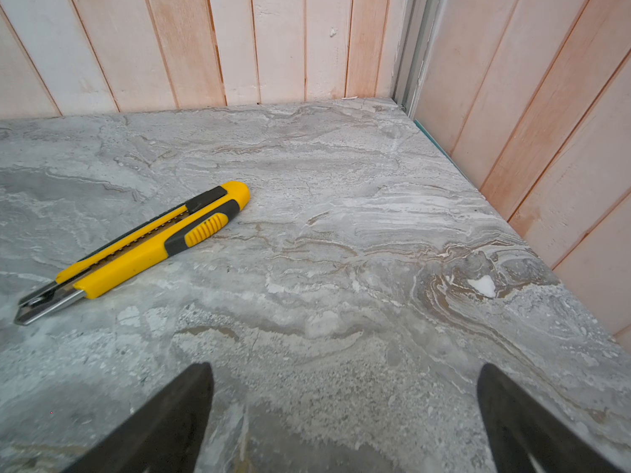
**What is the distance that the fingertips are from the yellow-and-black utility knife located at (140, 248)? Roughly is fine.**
about 0.18 m

